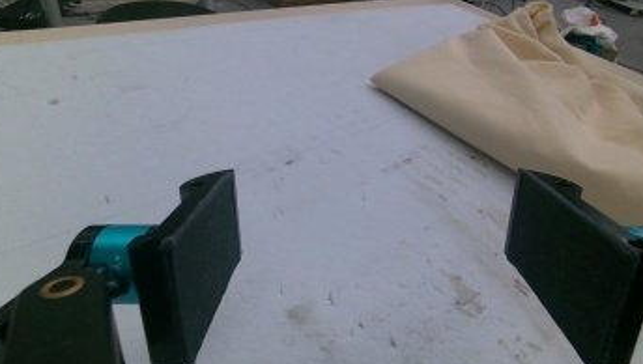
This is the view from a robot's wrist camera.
> Between the point at (x=236, y=19) and the point at (x=53, y=187), what's closest to the camera?
The point at (x=53, y=187).
> Between the point at (x=212, y=355) and the point at (x=15, y=189), what's closest to the camera?
The point at (x=212, y=355).
> Between the point at (x=58, y=165) and the point at (x=399, y=66), what's closest to the camera?
The point at (x=58, y=165).
> How far from the camera would you say the point at (x=114, y=58) is (centimetres)?
31.0 cm.
